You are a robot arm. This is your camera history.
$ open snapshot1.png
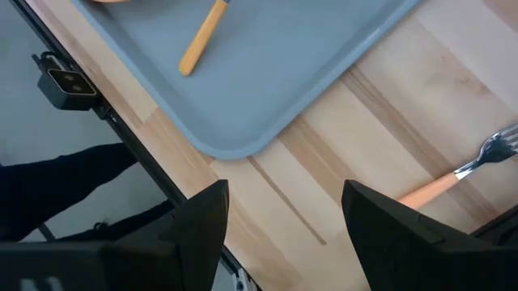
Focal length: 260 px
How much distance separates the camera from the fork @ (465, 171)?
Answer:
24.7 centimeters
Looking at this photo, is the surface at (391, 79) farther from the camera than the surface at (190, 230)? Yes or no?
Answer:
yes
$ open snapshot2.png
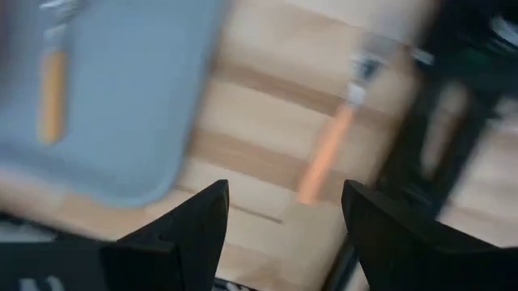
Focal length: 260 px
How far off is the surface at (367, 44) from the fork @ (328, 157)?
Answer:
11.9 centimeters
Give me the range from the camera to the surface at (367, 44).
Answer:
25.1 centimeters
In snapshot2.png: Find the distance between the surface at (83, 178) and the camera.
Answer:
29.1 centimeters
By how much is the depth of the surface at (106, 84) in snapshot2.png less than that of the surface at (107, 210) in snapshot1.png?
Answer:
111.5 centimeters
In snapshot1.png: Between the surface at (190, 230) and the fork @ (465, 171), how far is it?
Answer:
27.6 centimeters
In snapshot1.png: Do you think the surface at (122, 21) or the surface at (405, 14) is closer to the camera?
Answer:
the surface at (405, 14)
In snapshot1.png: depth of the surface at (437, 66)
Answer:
24.7 centimeters
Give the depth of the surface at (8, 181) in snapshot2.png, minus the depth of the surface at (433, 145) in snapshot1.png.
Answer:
6.5 centimeters
